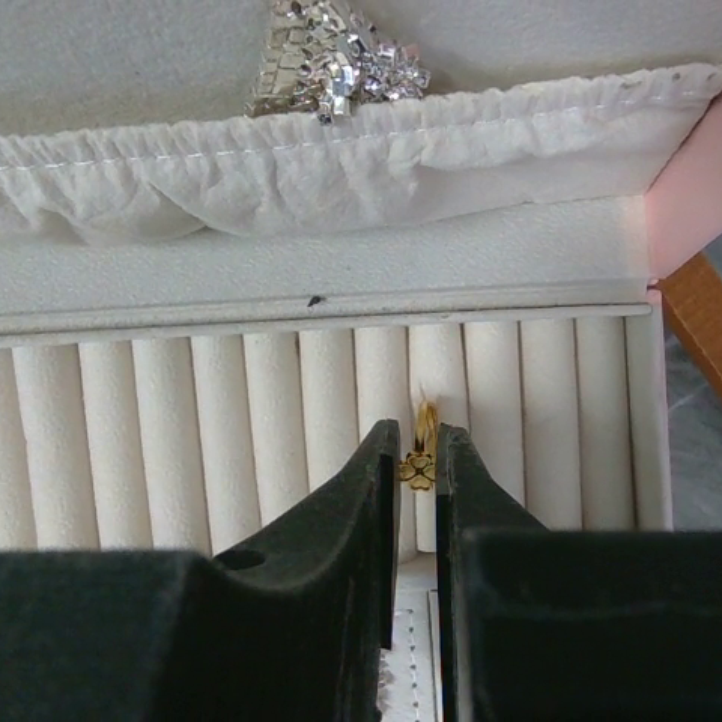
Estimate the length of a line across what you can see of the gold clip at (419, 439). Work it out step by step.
Actual size ≈ 2.1 cm
Endpoints: (417, 491), (421, 402)
Size in the image = √((421 - 417)² + (491 - 402)²) = 89 px
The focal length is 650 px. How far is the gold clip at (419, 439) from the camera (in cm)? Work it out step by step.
Depth = focal length × actual size / size in the image = 650 × 2.1 / 89 = 15.3 cm
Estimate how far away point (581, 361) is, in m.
0.160
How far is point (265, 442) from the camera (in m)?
0.158
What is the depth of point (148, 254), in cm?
14.2
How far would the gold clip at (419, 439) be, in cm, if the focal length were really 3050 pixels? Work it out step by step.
Depth = focal length × actual size / size in the image = 3050 × 2.1 / 89 = 72.0 cm
